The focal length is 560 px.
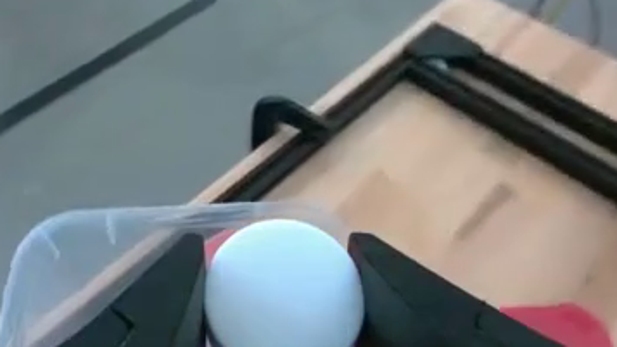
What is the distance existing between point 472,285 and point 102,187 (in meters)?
1.301

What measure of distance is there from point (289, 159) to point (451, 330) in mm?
456

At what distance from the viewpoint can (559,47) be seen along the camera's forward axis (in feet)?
2.122

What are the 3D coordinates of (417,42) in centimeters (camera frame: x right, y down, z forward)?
(11.3, -14.0, 61.5)

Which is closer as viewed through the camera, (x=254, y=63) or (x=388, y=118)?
(x=388, y=118)

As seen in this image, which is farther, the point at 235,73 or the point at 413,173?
the point at 235,73

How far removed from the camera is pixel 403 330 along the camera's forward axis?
81 millimetres

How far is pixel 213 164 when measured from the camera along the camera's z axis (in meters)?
1.625

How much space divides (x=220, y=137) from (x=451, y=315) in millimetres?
1639

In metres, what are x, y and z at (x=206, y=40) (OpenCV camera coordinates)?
(-0.363, -0.470, 1.940)

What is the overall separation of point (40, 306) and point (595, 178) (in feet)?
1.540

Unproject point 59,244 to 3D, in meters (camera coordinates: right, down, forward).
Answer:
(-0.144, 0.041, 0.309)

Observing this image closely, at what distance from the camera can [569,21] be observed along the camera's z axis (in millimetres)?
2053

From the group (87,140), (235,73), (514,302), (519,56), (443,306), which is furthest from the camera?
(235,73)

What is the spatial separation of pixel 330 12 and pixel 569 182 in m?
1.620

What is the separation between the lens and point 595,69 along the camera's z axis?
2.063 feet

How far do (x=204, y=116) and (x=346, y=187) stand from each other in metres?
1.282

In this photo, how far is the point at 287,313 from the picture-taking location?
0.091 meters

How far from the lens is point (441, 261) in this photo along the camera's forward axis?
483mm

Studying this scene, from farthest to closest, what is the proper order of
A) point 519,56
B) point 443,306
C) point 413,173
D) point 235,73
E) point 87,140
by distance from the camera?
point 235,73 > point 87,140 > point 519,56 > point 413,173 > point 443,306

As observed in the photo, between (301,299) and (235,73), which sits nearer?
(301,299)

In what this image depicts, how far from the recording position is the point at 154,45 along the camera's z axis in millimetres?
1918

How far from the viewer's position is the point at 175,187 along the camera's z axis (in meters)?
1.572
